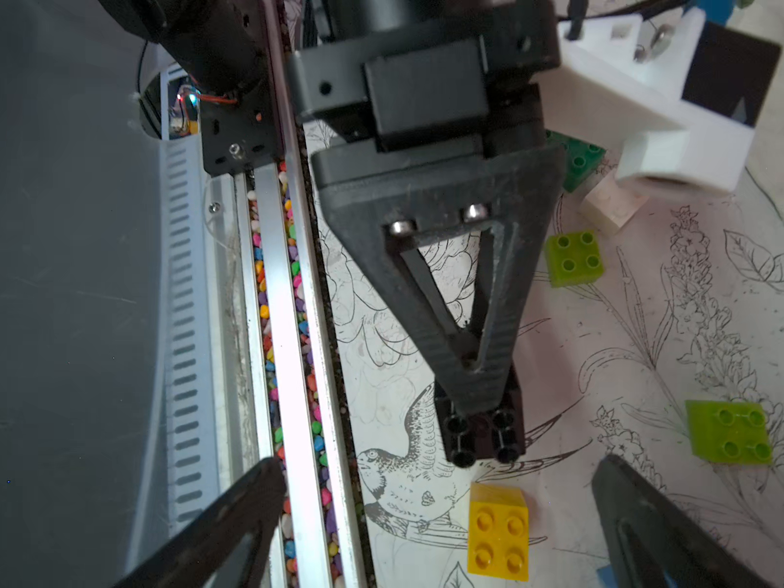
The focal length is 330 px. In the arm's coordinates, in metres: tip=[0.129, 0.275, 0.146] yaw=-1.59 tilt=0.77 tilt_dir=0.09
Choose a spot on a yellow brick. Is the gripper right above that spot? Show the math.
Yellow brick: pixel (498, 532)
Spot straight below the gripper: (448, 459)
Gap right in the image ≈ 0.021 m
Gap up in the image ≈ -0.044 m
Image right, in the arm's axes = (cos(yaw), sin(yaw)) = (cos(-1.59), sin(-1.59)) = (-0.019, -1.000)
Image up, in the arm's axes = (-sin(yaw), cos(yaw)) = (1.000, -0.019)
Move = gap right × image right + gap up × image up = 0.021 × (-0.019, -1.000) + (-0.044) × (1.000, -0.019) = (-0.044, -0.020) m
New position = tip + move = (0.129, 0.275) + (-0.044, -0.020) = (0.085, 0.255) m
Length of the move = √((-0.044)² + (-0.020)²) = 0.048 m
Lined up (within 0.02 m)? 0.048 ≥ 0.02, so no
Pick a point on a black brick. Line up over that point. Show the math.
Black brick: pixel (479, 443)
Spot straight below the gripper: (448, 459)
Gap right in the image ≈ 0.012 m
Gap up in the image ≈ 0.005 m
Image right, in the arm's axes = (cos(yaw), sin(yaw)) = (cos(-1.59), sin(-1.59)) = (-0.019, -1.000)
Image up, in the arm's axes = (-sin(yaw), cos(yaw)) = (1.000, -0.019)
Move = gap right × image right + gap up × image up = 0.012 × (-0.019, -1.000) + 0.005 × (1.000, -0.019) = (0.005, -0.012) m
New position = tip + move = (0.129, 0.275) + (0.005, -0.012) = (0.134, 0.263) m
Length of the move = √(0.005² + (-0.012)²) = 0.013 m
Lined up to begin with (within 0.02 m)? 0.013 < 0.02, so yes
